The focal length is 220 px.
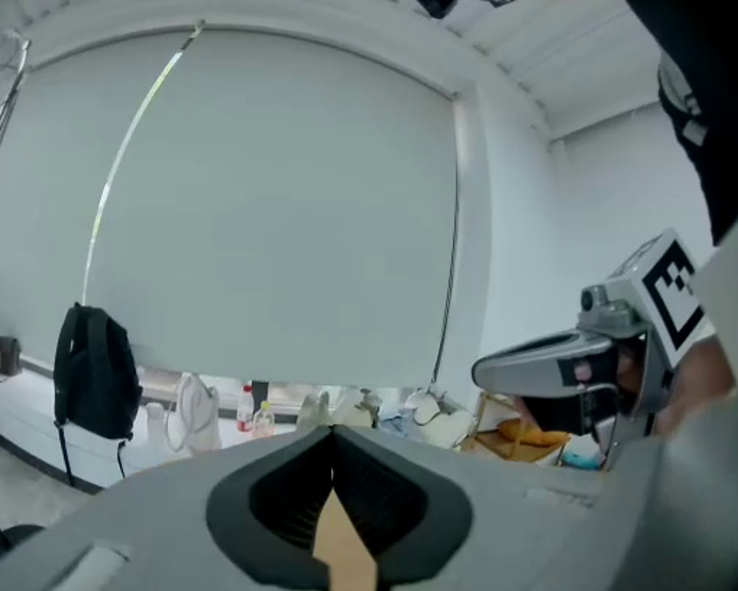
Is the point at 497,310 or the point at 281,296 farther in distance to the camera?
the point at 497,310

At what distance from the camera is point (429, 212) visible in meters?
1.210

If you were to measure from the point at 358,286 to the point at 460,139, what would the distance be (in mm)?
1335

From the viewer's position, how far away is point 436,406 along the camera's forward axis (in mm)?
1016

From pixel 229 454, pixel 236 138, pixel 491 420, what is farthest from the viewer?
pixel 491 420

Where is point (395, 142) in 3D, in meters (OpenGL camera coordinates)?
(0.172, 0.874, -1.143)

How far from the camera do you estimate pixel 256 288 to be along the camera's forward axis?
0.812 meters

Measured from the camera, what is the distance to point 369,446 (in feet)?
0.256

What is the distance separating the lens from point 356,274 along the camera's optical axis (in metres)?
1.005

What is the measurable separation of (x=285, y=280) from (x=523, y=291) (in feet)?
4.355

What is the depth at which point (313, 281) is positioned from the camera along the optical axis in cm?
91.6

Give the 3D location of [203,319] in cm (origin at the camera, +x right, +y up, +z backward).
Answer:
(-64.9, -8.4, -70.9)

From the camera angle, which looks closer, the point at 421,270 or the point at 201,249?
the point at 201,249

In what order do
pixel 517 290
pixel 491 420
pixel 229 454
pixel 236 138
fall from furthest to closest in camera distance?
pixel 517 290 > pixel 491 420 > pixel 236 138 > pixel 229 454

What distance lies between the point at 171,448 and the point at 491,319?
4.972 feet

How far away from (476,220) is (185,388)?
1632 mm

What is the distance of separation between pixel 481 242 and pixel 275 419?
1.394m

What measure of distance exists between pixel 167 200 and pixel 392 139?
1183 millimetres

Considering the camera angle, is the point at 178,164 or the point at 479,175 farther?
the point at 479,175

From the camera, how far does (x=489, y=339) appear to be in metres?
1.064

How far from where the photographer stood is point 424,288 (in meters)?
1.174

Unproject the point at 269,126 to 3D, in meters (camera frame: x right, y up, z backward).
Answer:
(-0.443, 0.827, -0.854)

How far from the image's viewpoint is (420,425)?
0.935m
